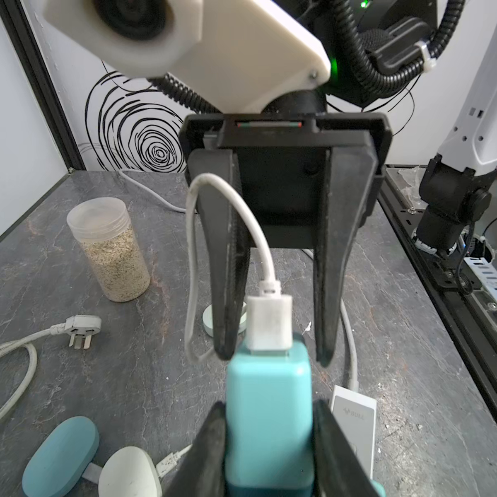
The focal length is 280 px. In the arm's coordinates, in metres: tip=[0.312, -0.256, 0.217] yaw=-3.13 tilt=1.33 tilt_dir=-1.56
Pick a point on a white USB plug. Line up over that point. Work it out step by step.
White USB plug: at (269, 322)
Where the gripper would land: (269, 408)
Offset right in the image: about 0.000 m
Offset up in the image: about 0.012 m
Image right, in the arm's axes = (cos(yaw), sin(yaw)) = (cos(-3.13), sin(-3.13)) = (-1.000, -0.012)
Image up, in the arm's axes = (-sin(yaw), cos(yaw)) = (0.012, -1.000)
Move = offset right * image right + offset up * image up = 0.000 * (-1.000, -0.012) + 0.012 * (0.012, -1.000) = (0.000, -0.012) m
Target = tip + move = (0.312, -0.256) + (0.000, -0.012) = (0.312, -0.268) m
Distance to move = sqrt(0.000^2 + (-0.012)^2) = 0.012 m
Lined up before the move (within 0.02 m)? 0.012 < 0.02, so yes
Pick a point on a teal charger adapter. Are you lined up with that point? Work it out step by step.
Teal charger adapter: at (269, 412)
Where the gripper would land: (269, 408)
Offset right in the image: about 0.000 m
Offset up in the image: about -0.007 m
Image right, in the arm's axes = (cos(yaw), sin(yaw)) = (cos(-3.13), sin(-3.13)) = (-1.000, -0.012)
Image up, in the arm's axes = (-sin(yaw), cos(yaw)) = (0.012, -1.000)
Move = offset right * image right + offset up * image up = 0.000 * (-1.000, -0.012) + (-0.007) * (0.012, -1.000) = (0.000, 0.007) m
Target = tip + move = (0.312, -0.256) + (0.000, 0.007) = (0.312, -0.249) m
Distance to move = sqrt(0.000^2 + 0.007^2) = 0.007 m
Lined up (within 0.02 m)? 0.007 < 0.02, so yes
